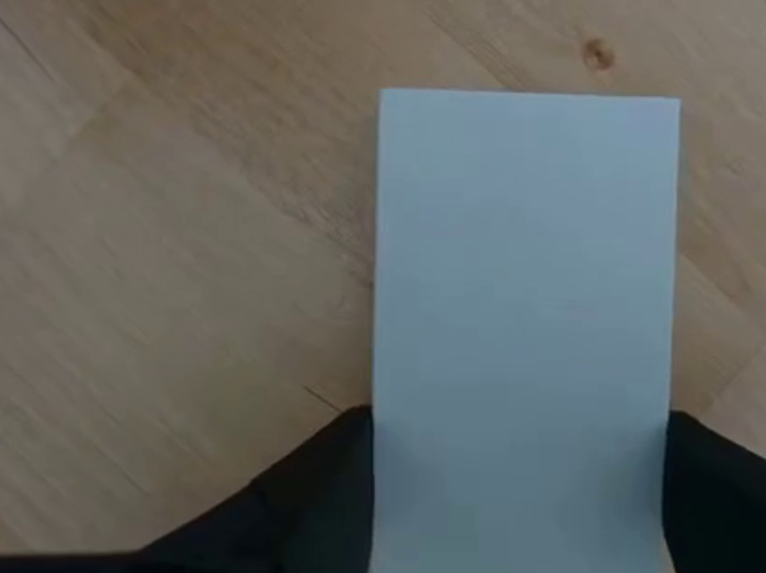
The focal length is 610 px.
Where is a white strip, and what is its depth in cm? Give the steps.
Position in the image: (525, 269)
Edge pixels: (375, 378), (668, 385)
Span in pixels = √((668 − 375)² + (385 − 378)²) = 293 px
True span ≈ 4.7 cm
Depth = focal length × true span / span in pixels = 610 × 4.7 / 293 = 9.8 cm
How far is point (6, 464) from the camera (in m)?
0.106
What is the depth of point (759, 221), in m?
0.110
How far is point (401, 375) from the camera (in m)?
0.096
